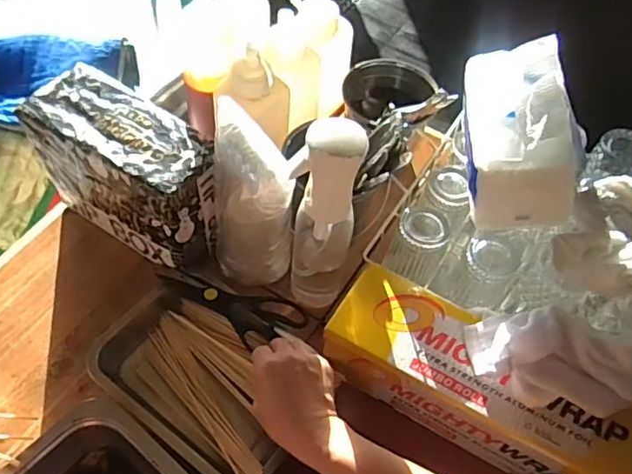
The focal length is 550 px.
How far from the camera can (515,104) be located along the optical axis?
59.5cm

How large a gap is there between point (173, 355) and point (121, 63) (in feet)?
3.300

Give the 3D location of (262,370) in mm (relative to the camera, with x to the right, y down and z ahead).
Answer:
(-50, 125, 500)

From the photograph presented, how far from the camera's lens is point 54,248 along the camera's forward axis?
0.761m

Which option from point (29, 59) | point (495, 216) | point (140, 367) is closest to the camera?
point (495, 216)

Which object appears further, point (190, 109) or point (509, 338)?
point (190, 109)

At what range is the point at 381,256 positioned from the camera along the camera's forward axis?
71.8 cm

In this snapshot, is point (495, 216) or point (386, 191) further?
point (386, 191)

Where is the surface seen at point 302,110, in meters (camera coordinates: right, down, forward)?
(-0.020, -0.183, 0.823)

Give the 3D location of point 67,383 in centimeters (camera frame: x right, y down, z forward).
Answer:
(-30.1, 17.7, 64.3)

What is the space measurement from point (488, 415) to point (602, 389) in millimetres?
119

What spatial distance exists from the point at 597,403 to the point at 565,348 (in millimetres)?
62

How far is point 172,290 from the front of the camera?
2.263ft

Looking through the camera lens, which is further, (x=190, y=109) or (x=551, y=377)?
(x=190, y=109)

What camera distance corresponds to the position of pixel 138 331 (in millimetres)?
676

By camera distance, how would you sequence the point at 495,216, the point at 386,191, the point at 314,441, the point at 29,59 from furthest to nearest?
the point at 29,59, the point at 386,191, the point at 495,216, the point at 314,441

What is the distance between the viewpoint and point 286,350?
0.520 m

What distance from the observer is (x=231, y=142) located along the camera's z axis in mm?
597

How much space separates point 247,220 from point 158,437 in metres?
0.258

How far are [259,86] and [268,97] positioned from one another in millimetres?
18

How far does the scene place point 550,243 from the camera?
596 mm

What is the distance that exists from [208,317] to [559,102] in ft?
1.505

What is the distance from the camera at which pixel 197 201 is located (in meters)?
0.657
